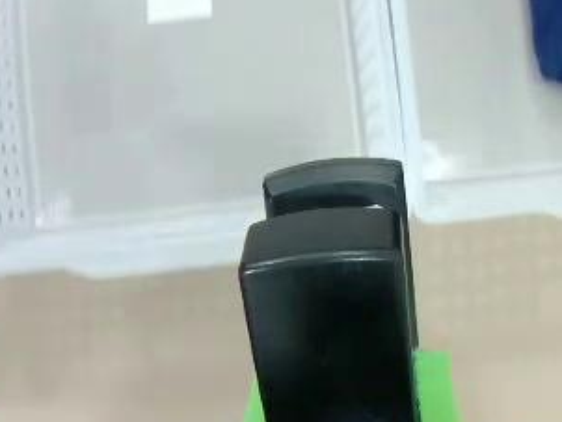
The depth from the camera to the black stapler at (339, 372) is 11.1 cm.
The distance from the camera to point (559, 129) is 34.7 cm.
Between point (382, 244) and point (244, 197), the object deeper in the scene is point (244, 197).
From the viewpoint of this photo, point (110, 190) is 36.4 cm away.
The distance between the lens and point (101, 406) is 37.6 cm.
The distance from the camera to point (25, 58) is 35.8 cm.
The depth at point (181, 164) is 36.1 cm.
